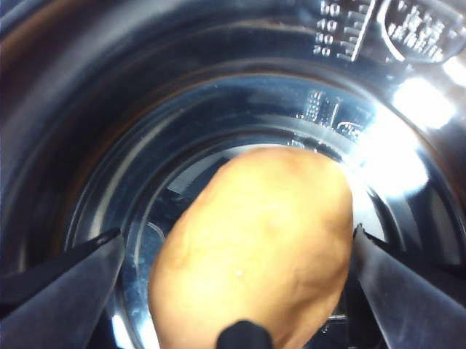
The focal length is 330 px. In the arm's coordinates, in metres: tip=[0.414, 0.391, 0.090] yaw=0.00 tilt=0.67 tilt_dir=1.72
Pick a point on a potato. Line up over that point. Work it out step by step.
Potato: pixel (255, 247)
Where the gripper would land: (238, 236)
Offset right in the picture: about 0.009 m
Offset up in the picture: about -0.007 m
Picture right, in the arm's axes = (cos(yaw), sin(yaw)) = (cos(0.00), sin(0.00)) = (1.000, 0.000)
Picture up, in the arm's axes = (-sin(yaw), cos(yaw)) = (0.000, 1.000)
Move = offset right * picture right + offset up * picture up = 0.009 * (1.000, 0.000) + (-0.007) * (0.000, 1.000) = (0.009, -0.007) m
Goal = tip + move = (0.414, 0.391) + (0.009, -0.007) = (0.423, 0.384) m
Distance to move = sqrt(0.009^2 + (-0.007)^2) = 0.011 m
Lined up to begin with (within 0.02 m)? 0.011 < 0.02, so yes
